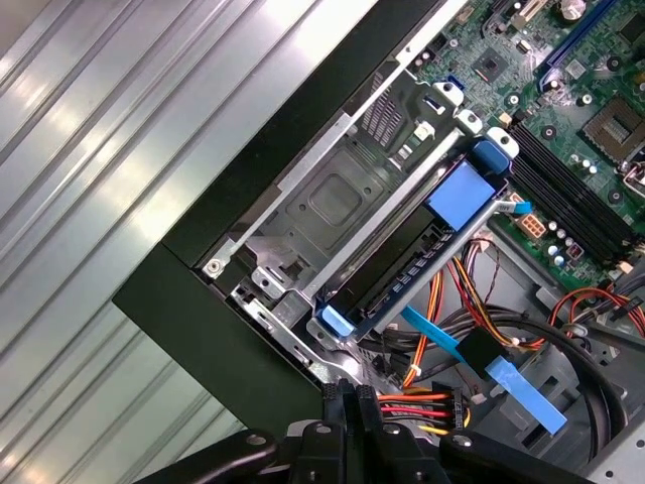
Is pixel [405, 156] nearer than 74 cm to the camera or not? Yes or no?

yes

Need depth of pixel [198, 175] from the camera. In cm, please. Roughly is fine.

Pixel [198, 175] sits about 35 cm away.

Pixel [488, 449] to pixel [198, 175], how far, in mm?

The distance is about 318 mm.

